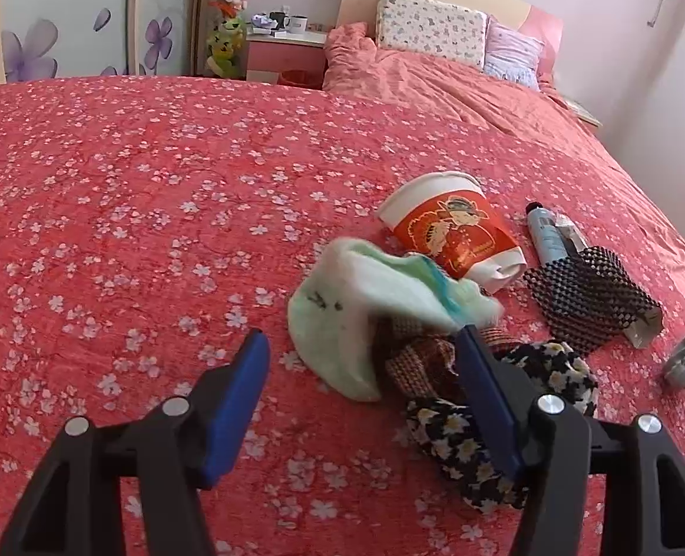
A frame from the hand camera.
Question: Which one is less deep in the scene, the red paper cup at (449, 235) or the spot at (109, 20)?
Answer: The red paper cup at (449, 235)

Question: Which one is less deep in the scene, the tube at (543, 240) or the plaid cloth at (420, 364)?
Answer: The plaid cloth

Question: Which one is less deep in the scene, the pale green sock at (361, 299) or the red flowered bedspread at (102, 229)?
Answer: The pale green sock

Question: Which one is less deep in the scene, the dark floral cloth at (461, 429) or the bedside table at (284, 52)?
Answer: The dark floral cloth

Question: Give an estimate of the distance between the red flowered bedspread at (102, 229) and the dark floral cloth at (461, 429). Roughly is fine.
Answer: 24 centimeters

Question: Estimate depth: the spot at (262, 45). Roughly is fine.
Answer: 156 centimeters

